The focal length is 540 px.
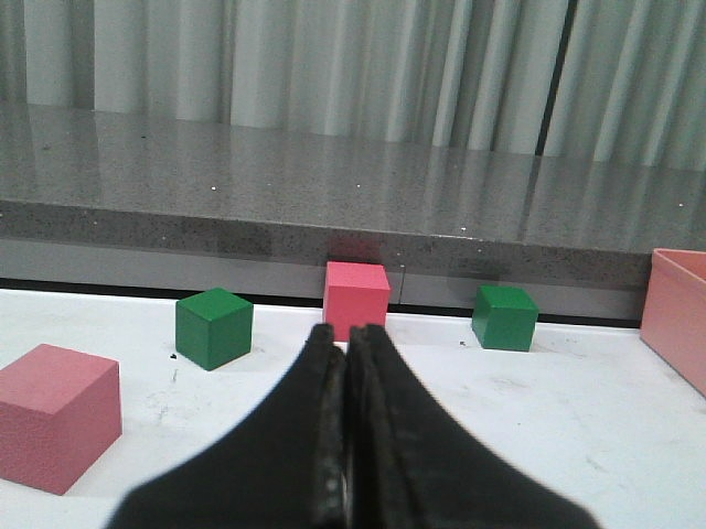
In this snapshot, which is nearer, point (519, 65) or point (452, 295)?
point (452, 295)

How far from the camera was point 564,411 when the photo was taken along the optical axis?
465 millimetres

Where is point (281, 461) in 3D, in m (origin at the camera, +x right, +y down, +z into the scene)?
(-0.009, 0.027, 0.066)

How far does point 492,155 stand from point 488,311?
0.649m

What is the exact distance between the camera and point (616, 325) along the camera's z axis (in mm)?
635

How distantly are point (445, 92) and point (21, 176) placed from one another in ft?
2.673

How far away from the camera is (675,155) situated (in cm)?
126.5

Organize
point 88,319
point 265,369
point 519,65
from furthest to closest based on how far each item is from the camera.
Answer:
point 519,65 → point 88,319 → point 265,369

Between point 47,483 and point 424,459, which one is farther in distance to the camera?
point 47,483

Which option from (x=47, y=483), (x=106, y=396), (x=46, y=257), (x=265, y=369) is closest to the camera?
(x=47, y=483)

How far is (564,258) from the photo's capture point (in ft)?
1.936

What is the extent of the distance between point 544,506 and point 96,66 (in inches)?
47.68

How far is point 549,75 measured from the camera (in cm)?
115.0

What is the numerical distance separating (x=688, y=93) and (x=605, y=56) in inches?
9.10

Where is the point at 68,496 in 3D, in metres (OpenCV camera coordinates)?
(-0.172, 0.155, 0.329)

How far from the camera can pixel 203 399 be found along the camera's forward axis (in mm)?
429

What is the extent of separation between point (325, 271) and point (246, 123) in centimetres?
65.7

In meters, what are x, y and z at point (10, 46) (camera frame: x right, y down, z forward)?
(-0.686, -0.386, 1.088)

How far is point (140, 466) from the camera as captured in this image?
0.358 m

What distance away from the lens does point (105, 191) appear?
1.972ft

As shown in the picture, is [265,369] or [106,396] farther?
[265,369]

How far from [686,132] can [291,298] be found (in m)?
1.097

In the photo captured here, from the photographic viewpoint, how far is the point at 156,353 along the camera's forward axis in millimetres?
483
